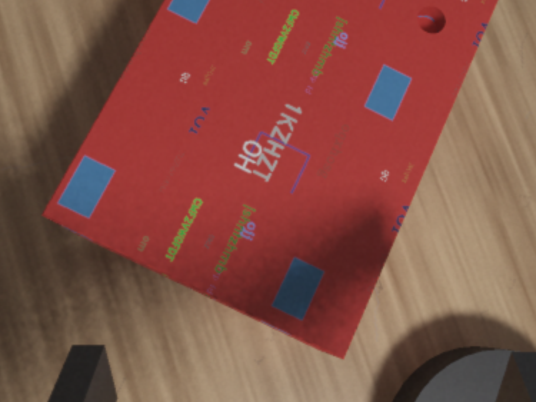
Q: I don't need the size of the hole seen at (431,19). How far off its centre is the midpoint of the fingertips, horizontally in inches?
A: 4.4 inches
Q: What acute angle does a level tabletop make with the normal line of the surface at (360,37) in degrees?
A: 90°
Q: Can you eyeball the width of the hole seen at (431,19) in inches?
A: 0.4 inches
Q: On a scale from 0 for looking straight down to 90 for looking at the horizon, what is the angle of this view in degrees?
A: 12°
